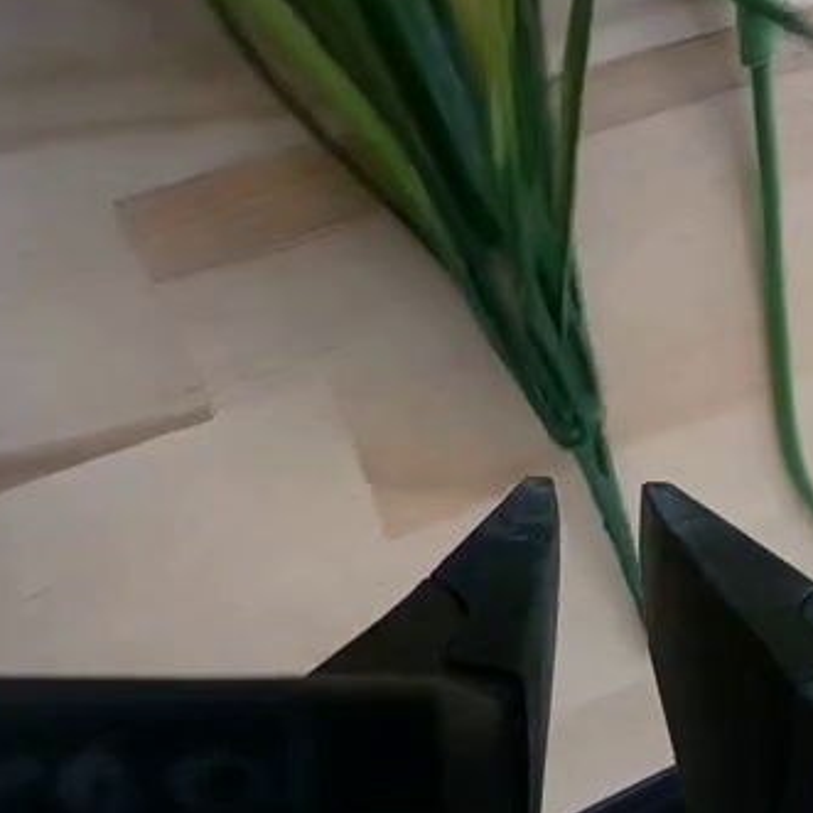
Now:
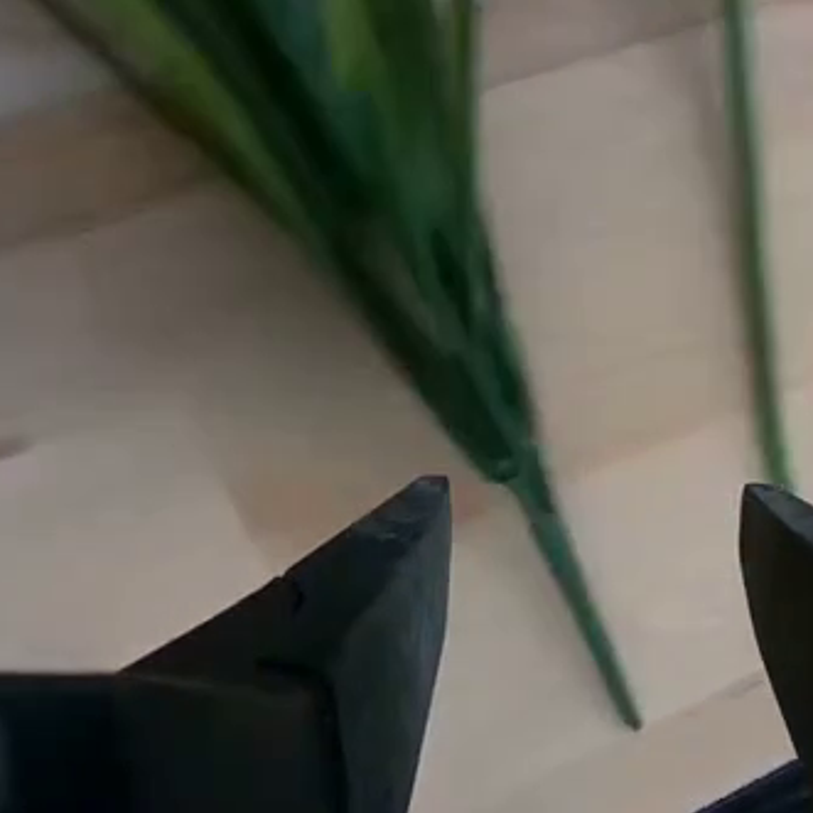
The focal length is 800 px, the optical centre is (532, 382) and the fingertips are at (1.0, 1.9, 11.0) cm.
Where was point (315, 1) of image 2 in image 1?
[484, 112]
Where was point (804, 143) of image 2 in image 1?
out of view
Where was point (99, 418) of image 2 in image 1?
[269, 394]
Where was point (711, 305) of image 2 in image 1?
[740, 307]
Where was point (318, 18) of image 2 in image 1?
[485, 122]
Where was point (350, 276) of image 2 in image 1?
[477, 293]
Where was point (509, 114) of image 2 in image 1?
[594, 157]
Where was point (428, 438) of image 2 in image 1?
[515, 412]
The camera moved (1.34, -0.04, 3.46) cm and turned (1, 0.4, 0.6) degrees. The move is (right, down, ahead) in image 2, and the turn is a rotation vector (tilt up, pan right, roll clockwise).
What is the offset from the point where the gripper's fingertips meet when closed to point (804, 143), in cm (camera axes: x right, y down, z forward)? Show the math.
Same point in image 1: out of view, so can't triangulate
Depth ≈ 14.4 cm
Right of the camera = (x - centre x) × depth / focal length = (804 - 532) × 14.4 / 800 = 4.9 cm
Down from the camera = (y - centre y) × depth / focal length = (143 - 382) × 14.4 / 800 = -4.3 cm
From the fingertips = (right, down, depth) - fingertips = (4.9, -4.3, 14.4) - (1.0, 1.9, 11.0) = (3.9, -6.2, 3.4) cm
Between the fingers? no
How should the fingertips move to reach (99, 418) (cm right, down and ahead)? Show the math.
Same point in image 1: (269, 394)
Lens distortion: small
Without the rotation = (269, 394) rotated by (-1, -0.4, -0.6) degrees = (263, 411)
Parallax in x = 263 - 99 = 164 px
Pixels from centre = 263 - 532 = -269 px
Depth = (focal length × move right - pixels from centre × move ahead) / parallax = (800 × 1.34 - (-269) × 3.46) / 164 = (1072 - (-930.74)) / 164 = 2002.74 / 164 = 12.2 cm
Right of the camera = (x - centre x) × depth / focal length = (99 - 532) × 12.2 / 800 = -6.6 cm
Down from the camera = (y - centre y) × depth / focal length = (418 - 382) × 12.2 / 800 = 0.5 cm
From the fingertips = (right, down, depth) - fingertips = (-6.6, 0.5, 12.2) - (1.0, 1.9, 11.0) = (-7.6, -1.4, 1.2) cm
Between the fingers? no
